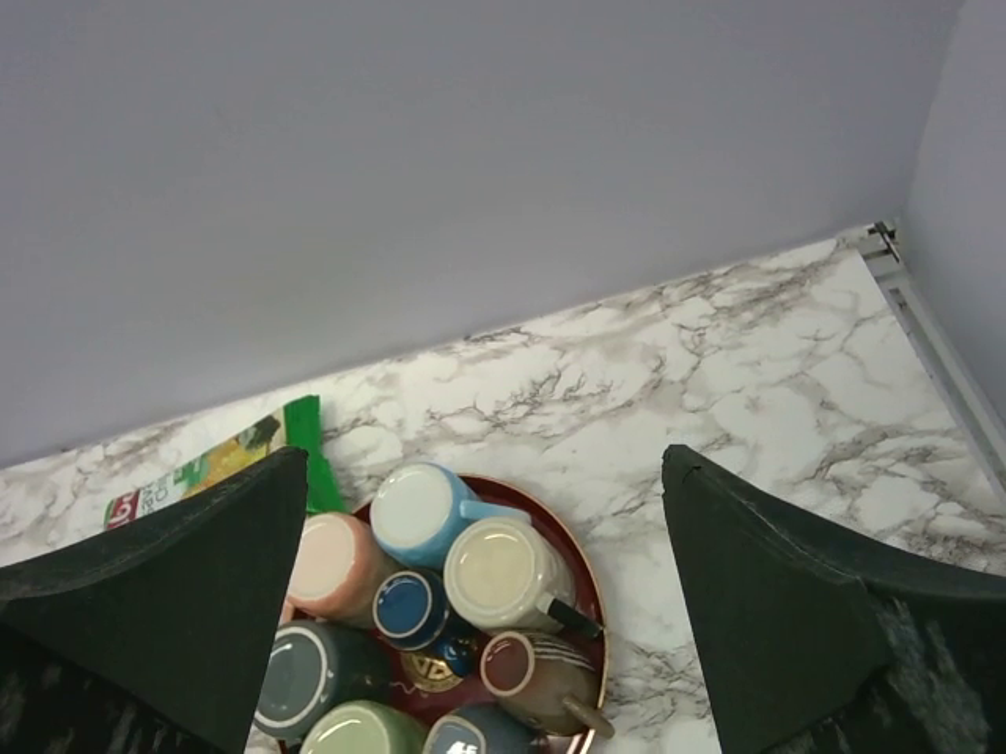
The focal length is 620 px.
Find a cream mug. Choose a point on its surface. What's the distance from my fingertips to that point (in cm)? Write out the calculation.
Where the fingertips would meet: pixel (481, 462), depth ≈ 14.9 cm
Cream mug: pixel (508, 580), depth ≈ 45.3 cm
Ahead = object depth - fingertip depth = 45.3 - 14.9 = 30.4 cm
Right of the fingertips ≈ 0.7 cm
Down from the fingertips ≈ 12.7 cm
Straight-line distance = √(ahead² + right² + down²) = √(30.4² + 0.7² + 12.7²) = 33.0 cm
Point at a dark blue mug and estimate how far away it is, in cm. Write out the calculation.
Position in the image: (417, 619)
Opposite edges: (390, 576), (459, 675)
Apparent span = √((459 - 390)² + (675 - 576)²) = 121 px
Real span ≈ 9.4 cm
Depth = focal length · real span / apparent span = 620 · 9.4 / 121 = 48.2 cm
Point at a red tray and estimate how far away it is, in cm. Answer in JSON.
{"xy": [428, 690], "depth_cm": 51.3}
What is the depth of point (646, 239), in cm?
61.2
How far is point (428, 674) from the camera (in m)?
0.519
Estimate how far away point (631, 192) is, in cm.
56.0
